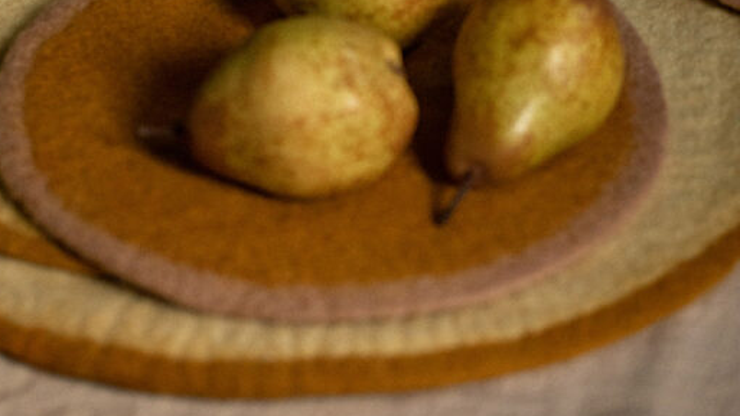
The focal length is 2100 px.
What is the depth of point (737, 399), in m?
0.713
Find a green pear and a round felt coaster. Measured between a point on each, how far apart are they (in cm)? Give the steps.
Green pear: at (305, 107), depth: about 72.2 cm
Round felt coaster: at (248, 233), depth: about 73.6 cm
Gap in the image plane: about 4.9 cm
Depth gap = 73.6 - 72.2 = 1.4 cm
Distance = sqrt(gap in the image plane^2 + depth gap^2) = sqrt(4.9^2 + 1.4^2) = 5.1 cm
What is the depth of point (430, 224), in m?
0.738
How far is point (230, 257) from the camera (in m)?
0.729
